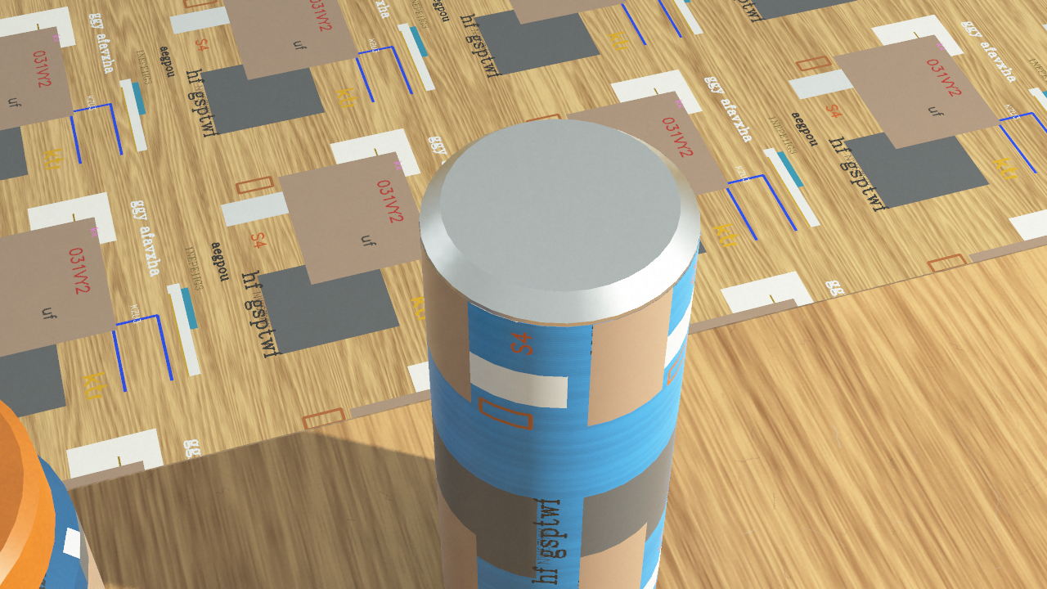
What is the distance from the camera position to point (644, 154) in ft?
1.003

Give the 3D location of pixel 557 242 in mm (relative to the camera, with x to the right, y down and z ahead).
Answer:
(6, -9, 290)

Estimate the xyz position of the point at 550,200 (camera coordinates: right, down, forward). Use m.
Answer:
(0.005, -0.018, 0.298)

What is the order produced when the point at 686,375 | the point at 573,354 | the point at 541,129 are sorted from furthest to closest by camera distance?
1. the point at 686,375
2. the point at 541,129
3. the point at 573,354

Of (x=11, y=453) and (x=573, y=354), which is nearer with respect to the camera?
(x=11, y=453)

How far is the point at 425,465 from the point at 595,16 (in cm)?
125.4

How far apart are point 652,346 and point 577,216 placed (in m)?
0.028

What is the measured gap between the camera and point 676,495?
415 mm

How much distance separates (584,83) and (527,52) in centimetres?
7.1

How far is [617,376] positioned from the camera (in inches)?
11.73

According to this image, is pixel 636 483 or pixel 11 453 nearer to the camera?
pixel 11 453

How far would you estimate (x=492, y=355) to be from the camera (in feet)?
0.967

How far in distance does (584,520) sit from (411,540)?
0.086 m

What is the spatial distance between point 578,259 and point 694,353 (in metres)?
0.164

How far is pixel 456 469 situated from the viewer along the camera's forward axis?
334 millimetres

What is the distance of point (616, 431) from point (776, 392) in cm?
13.5

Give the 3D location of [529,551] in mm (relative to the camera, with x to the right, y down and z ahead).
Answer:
(1, 55, 341)

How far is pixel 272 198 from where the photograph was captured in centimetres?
145.5

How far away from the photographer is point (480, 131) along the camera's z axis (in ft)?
4.968

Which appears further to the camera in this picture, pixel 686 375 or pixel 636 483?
pixel 686 375

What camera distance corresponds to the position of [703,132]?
151.4 cm

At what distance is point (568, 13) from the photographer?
1.630 metres

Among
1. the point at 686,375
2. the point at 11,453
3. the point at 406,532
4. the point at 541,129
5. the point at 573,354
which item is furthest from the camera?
the point at 686,375
